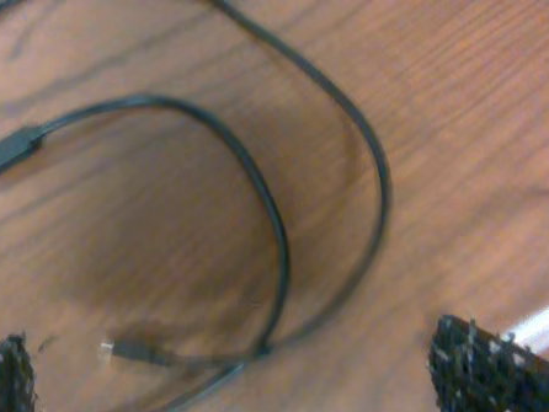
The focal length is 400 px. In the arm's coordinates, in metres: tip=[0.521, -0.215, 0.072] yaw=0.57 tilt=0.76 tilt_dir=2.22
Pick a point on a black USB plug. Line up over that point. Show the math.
Black USB plug: at (11, 149)
Where the gripper would land: (234, 362)
Error right in the image ≈ -0.113 m
Error up in the image ≈ 0.101 m
Image right, in the arm's axes = (cos(yaw), sin(yaw)) = (cos(0.57), sin(0.57)) = (0.842, 0.540)
Image up, in the arm's axes = (-sin(yaw), cos(yaw)) = (-0.540, 0.842)
Move = error right × image right + error up × image up = -0.113 × (0.842, 0.540) + 0.101 × (-0.540, 0.842) = (-0.150, 0.024) m
Goal = tip + move = (0.521, -0.215) + (-0.150, 0.024) = (0.371, -0.191) m
Distance to move = √((-0.150)² + 0.024²) = 0.152 m
Lined up before the move (within 0.02 m)? 0.152 ≥ 0.02, so no
